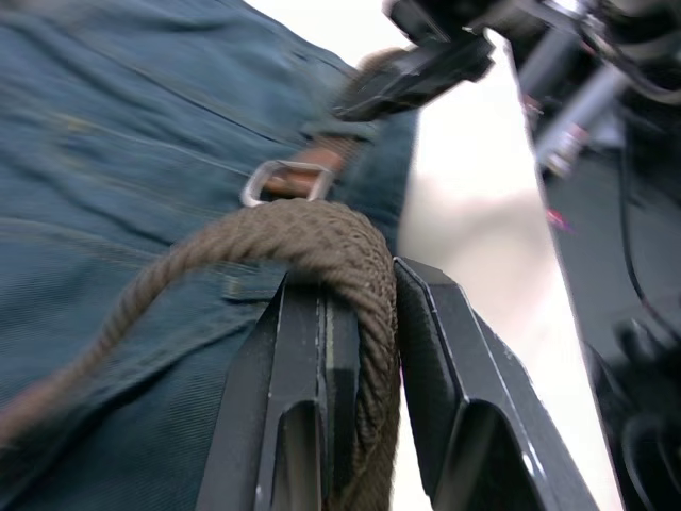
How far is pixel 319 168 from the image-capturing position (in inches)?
10.70

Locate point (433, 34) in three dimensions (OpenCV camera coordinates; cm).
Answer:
(4.4, -10.4, 19.8)

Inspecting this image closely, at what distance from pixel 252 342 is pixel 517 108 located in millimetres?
507

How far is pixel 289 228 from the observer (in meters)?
0.073

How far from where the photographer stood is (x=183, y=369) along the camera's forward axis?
0.178 meters

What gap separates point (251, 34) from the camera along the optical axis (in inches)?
15.46

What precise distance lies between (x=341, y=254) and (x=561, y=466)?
0.144ft

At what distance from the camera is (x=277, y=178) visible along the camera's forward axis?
0.856 ft

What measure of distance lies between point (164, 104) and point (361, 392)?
0.913 feet

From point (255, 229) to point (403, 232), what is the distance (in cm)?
23.6

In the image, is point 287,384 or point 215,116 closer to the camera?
point 287,384

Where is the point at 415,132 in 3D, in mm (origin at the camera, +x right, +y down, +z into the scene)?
(70, -112, 388)

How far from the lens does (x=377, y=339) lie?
0.227 ft

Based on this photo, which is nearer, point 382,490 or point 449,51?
point 382,490

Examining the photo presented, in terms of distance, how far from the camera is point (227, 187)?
0.255 m

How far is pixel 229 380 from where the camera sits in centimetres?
6.2

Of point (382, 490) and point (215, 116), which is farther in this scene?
point (215, 116)

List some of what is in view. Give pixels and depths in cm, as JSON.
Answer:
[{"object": "belt", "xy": [351, 257], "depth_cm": 7.4}]
